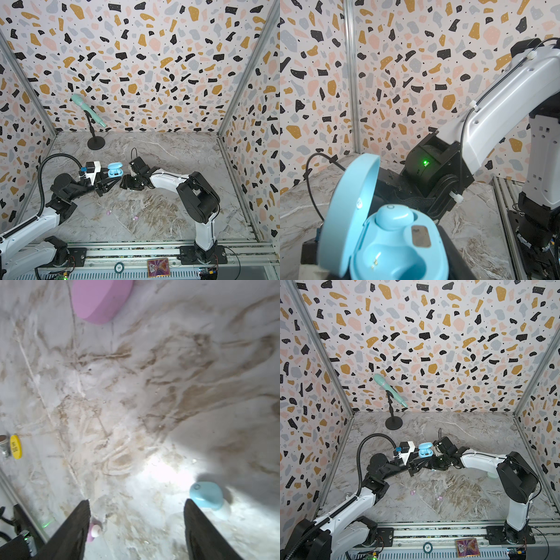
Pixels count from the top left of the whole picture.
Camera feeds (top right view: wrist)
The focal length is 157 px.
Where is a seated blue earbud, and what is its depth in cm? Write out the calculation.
Location: (393, 215)
Opposite edges: (375, 217), (414, 217)
Apparent span = 414 - 375 = 39 px
True span: about 2.1 cm
Distance from the camera = focal length * true span / apparent span = 157 * 2.1 / 39 = 8.5 cm
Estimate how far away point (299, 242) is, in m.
0.391
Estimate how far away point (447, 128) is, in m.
0.228
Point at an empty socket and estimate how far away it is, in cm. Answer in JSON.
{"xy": [391, 254], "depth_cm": 6.8}
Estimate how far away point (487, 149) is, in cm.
20.7
